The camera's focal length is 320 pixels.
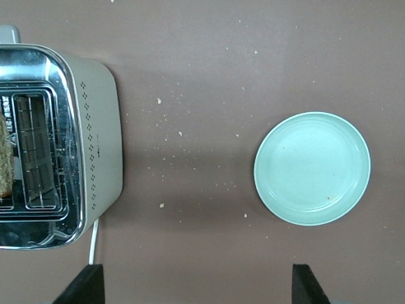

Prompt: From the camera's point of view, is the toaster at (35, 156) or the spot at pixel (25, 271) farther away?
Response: the spot at pixel (25, 271)

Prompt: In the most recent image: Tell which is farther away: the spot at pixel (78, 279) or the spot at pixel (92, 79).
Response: the spot at pixel (92, 79)

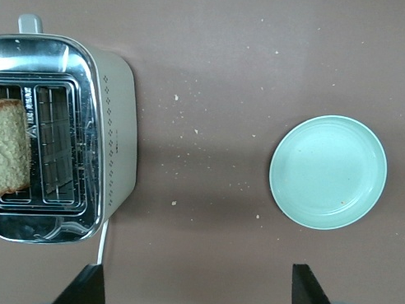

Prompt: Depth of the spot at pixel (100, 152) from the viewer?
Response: roughly 15.0 inches

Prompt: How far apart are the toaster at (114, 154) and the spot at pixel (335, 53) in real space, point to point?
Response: roughly 15.0 inches

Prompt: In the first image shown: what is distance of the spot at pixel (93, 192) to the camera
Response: roughly 16.8 inches

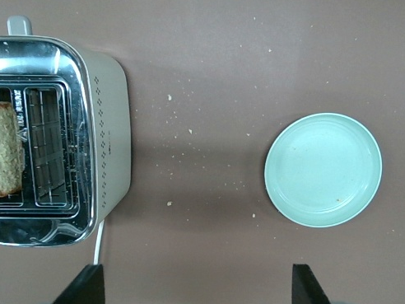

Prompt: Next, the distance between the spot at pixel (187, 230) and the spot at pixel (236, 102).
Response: roughly 9.6 inches

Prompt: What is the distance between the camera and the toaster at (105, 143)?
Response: roughly 16.3 inches

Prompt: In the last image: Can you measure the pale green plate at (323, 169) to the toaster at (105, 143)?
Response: roughly 14.1 inches

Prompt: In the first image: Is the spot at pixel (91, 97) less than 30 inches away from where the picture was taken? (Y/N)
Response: Y

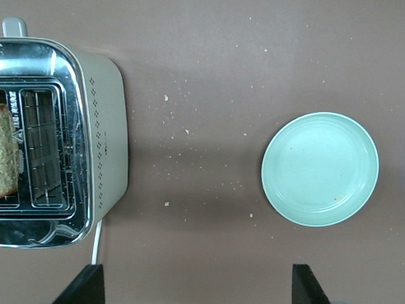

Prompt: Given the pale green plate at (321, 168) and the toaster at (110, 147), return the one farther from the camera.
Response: the pale green plate

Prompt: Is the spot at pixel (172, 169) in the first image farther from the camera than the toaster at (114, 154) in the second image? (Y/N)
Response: Y

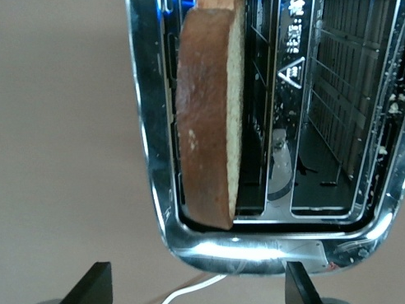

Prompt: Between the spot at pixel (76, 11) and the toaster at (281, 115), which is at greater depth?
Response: the spot at pixel (76, 11)

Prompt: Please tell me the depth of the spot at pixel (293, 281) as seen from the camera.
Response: roughly 5.1 inches

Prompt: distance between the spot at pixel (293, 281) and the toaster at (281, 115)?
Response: roughly 3.1 inches

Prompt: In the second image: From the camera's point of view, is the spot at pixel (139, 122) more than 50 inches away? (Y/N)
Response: N

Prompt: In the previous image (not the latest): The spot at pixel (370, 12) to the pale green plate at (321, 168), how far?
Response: roughly 10.4 inches

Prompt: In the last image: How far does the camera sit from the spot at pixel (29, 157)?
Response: roughly 15.5 inches

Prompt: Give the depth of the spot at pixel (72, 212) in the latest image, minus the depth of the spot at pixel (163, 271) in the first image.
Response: -6.7 inches

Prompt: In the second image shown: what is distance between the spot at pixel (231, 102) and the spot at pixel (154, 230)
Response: roughly 10.6 inches

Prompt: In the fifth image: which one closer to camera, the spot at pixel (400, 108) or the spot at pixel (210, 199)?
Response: the spot at pixel (210, 199)

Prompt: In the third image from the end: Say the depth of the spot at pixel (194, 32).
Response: roughly 20.1 inches

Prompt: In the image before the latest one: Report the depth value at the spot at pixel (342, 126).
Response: roughly 20.5 inches

